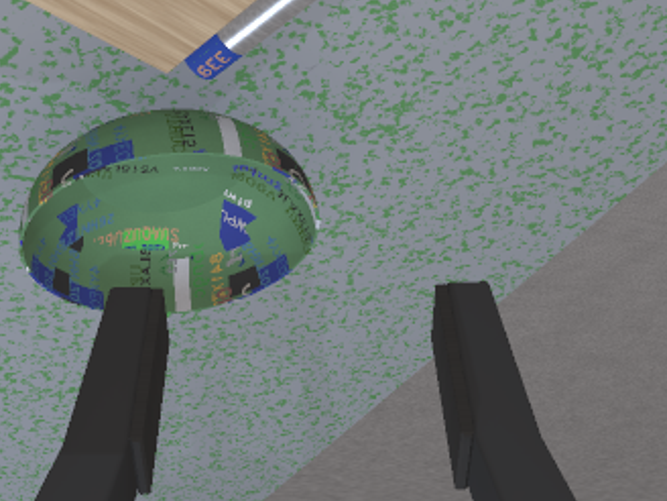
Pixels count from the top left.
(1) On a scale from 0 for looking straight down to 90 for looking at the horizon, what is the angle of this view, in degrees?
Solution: 60
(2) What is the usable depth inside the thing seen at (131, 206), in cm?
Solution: 3
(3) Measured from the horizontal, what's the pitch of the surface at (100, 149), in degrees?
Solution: 81
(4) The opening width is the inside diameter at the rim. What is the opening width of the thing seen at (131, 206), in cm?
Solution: 9
